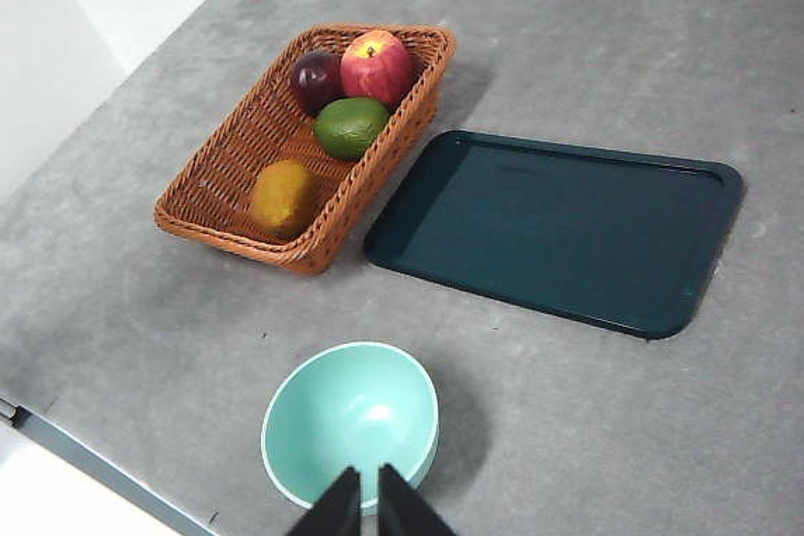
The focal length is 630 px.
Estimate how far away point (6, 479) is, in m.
0.540
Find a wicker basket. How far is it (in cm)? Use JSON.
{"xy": [204, 204], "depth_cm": 61.9}
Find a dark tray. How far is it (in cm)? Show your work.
Position in the image: (599, 237)
Edge pixels: (406, 179), (714, 259)
Apparent size = √((714 − 406)² + (259 − 179)²) = 318 px
Physical size ≈ 26.6 cm
Distance = focal length × physical size ÷ apparent size = 630 × 26.6 ÷ 318 = 52.7 cm
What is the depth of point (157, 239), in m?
0.660
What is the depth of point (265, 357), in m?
0.527
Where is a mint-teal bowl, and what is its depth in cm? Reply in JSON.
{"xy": [359, 407], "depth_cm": 45.9}
